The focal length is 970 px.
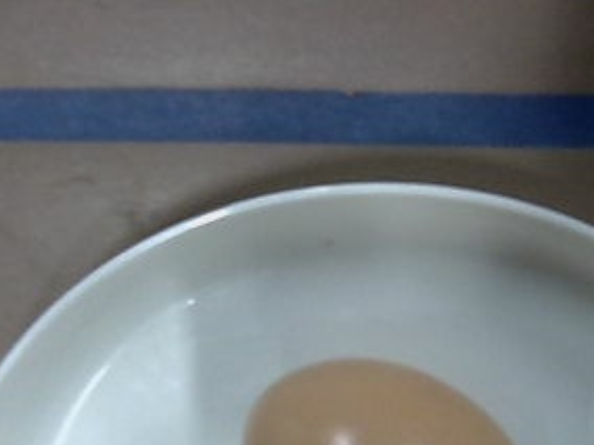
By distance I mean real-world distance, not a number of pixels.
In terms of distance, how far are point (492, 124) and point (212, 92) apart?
0.174ft

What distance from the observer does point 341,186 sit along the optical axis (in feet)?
0.570

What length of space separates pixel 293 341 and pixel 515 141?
58 millimetres

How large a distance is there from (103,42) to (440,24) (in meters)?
0.063

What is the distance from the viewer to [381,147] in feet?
0.610

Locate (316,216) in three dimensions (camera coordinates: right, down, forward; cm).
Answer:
(0.4, -0.1, 17.7)

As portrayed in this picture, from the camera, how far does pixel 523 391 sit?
188mm

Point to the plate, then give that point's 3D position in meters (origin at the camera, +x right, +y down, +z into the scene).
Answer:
(86,441), at (-0.044, 0.046, 0.200)

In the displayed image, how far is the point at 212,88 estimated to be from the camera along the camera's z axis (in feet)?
0.614

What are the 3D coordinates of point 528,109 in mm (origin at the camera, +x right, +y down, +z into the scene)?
(43, -21, 182)

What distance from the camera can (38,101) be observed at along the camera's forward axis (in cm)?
19.1

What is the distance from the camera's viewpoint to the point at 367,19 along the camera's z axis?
0.595 ft

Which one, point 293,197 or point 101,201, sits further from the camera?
point 101,201

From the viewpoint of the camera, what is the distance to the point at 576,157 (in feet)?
0.599

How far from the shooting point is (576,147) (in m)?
0.182

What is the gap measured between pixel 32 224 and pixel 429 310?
81 mm
